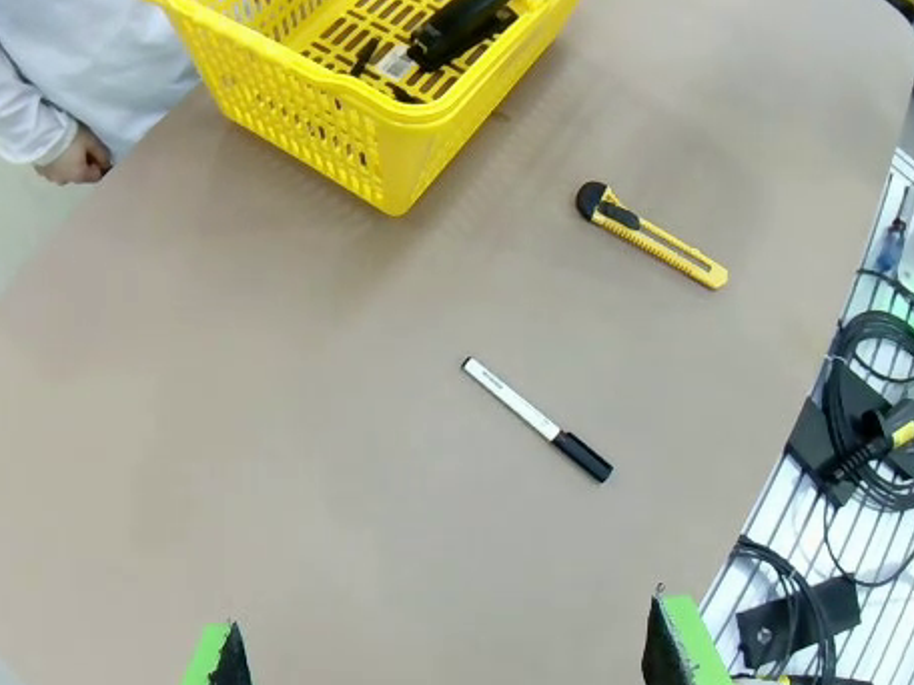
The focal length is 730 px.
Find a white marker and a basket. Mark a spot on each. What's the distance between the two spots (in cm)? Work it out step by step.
White marker: pixel (472, 367), depth ≈ 53.7 cm
Basket: pixel (277, 3), depth ≈ 55.0 cm
Difference across the image ≈ 35.3 cm
Depth difference = 55.0 - 53.7 = 1.3 cm
Distance = √(difference across the image² + depth difference²) = √(35.3² + 1.3²) = 35.3 cm
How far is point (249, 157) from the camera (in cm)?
57.9
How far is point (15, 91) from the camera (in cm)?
63.9
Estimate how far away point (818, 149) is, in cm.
61.8
